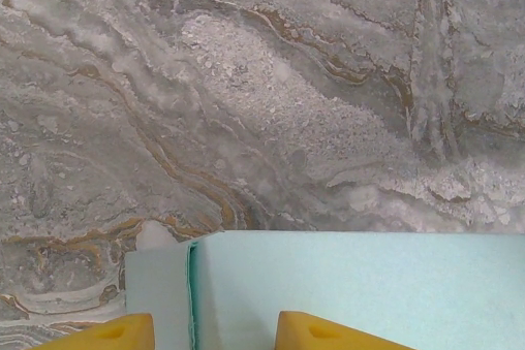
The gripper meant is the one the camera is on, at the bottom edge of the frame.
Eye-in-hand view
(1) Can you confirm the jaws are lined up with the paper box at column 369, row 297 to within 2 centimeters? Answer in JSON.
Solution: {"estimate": false}
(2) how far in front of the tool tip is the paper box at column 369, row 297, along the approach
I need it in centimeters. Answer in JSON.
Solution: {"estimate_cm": 1.9}
